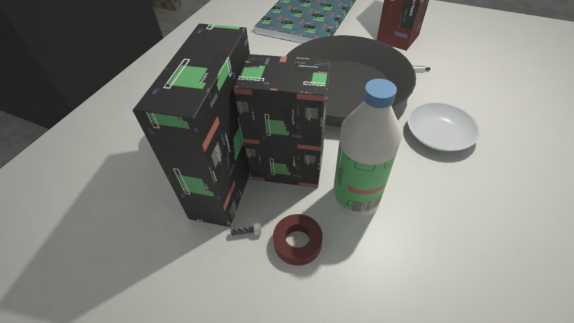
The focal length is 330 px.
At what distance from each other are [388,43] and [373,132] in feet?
1.486

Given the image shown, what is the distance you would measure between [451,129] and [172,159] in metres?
0.439

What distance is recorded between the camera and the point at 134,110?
307mm

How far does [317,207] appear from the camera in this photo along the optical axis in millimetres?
466

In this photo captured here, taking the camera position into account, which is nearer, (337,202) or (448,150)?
(337,202)

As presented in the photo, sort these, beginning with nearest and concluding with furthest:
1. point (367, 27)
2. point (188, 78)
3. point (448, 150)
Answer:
1. point (188, 78)
2. point (448, 150)
3. point (367, 27)

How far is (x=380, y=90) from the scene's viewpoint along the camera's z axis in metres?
0.324

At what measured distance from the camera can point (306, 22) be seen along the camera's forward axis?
0.756m

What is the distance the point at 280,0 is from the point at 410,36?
0.339 meters

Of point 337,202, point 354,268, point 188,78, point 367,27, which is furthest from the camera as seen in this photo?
point 367,27

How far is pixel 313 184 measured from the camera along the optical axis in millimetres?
482

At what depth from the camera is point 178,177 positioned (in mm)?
380

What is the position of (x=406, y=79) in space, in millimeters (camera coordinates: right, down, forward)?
(213, -145, 593)

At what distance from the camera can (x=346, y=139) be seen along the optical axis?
0.363 m

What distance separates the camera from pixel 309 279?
40.3 centimetres

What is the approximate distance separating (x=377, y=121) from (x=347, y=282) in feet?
0.644

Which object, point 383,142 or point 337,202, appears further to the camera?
point 337,202

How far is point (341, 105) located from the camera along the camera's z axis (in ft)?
1.951

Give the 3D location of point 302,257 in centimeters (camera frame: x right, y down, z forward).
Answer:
(1.9, 11.5, 40.1)

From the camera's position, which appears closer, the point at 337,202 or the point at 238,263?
the point at 238,263

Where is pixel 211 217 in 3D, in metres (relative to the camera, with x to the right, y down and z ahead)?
(-0.100, 0.074, 0.441)

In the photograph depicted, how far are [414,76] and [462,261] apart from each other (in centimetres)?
31.5

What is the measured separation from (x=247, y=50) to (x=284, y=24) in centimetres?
38.6
